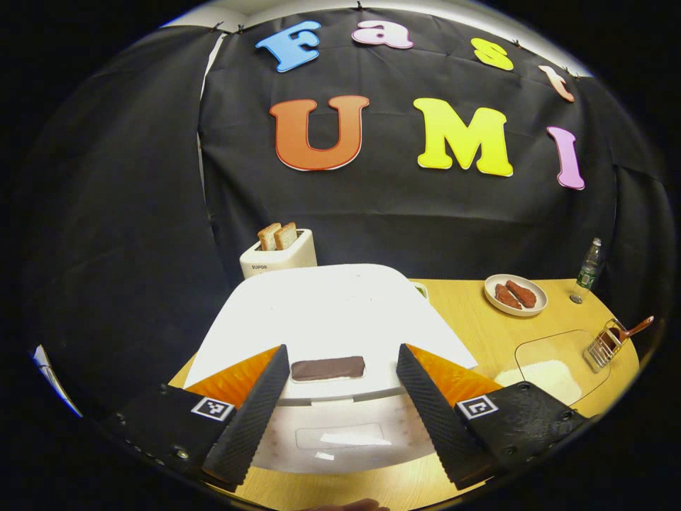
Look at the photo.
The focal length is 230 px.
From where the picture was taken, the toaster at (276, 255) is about forty-three centimetres away.
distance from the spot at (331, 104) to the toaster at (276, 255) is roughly fifty centimetres
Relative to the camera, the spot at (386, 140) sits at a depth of fifty-four centimetres.
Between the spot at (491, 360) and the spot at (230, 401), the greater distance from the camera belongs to the spot at (491, 360).
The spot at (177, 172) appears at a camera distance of fifty-two centimetres.
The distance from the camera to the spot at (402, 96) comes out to forty-eight centimetres.
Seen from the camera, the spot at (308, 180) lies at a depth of sixty-one centimetres.
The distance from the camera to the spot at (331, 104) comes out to fifty-one centimetres.
